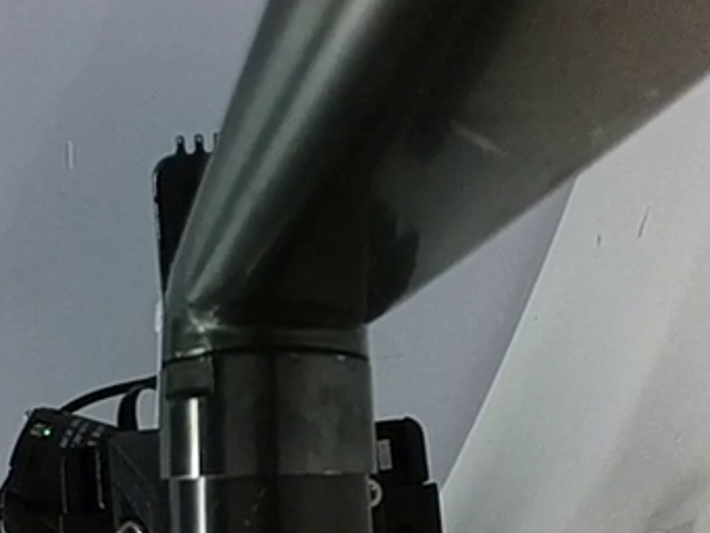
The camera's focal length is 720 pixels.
> Checking: how far is point (165,98) from my camera right now? I need it in cm. Reply in plain English.
64.6 cm, roughly.
> Depth-wise, point (323,488) or point (708,463): which comes first? Reply in plain English.
Looks like point (323,488).
> How far is point (321,407) to point (186,23)? I need it in cm. Reply in plain English.
Approximately 64.4 cm.
> How far does the camera sit from point (425,496)? I need it in cm. Reply in plain English.
That's 19.0 cm.
> If I'm looking through this camera, how far away is point (186,23)? I need it in cm. Reply in plain English.
Depth: 65.4 cm.
> Give an estimate of the distance between point (188,377) and point (165,98). I need it in cm. Reply in plain English.
60.8 cm
> For this image, determine the depth of point (321,407). I need it in cm. Reply in plain English.
That's 8.2 cm.
